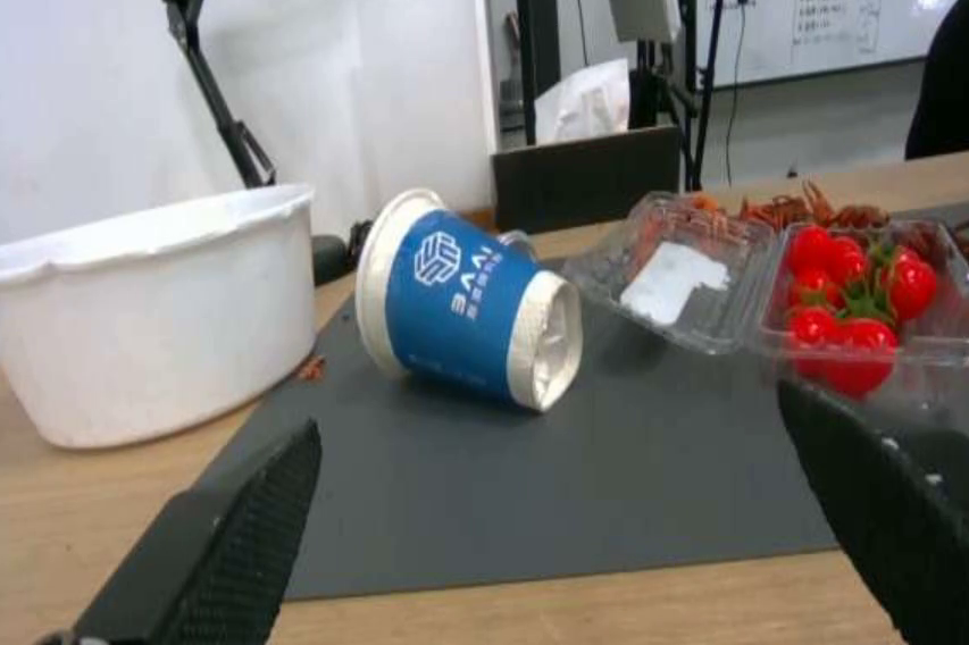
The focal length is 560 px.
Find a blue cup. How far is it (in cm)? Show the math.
Position in the image: (465, 302)
Endpoints: (357, 271), (581, 324)
Apparent size = √((581 − 357)² + (324 − 271)²) = 230 px
Real size ≈ 13.1 cm
Depth = focal length × real size ÷ apparent size = 560 × 13.1 ÷ 230 = 31.9 cm
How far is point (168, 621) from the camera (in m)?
0.071
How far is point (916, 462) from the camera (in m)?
0.082
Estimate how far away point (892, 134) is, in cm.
269.3
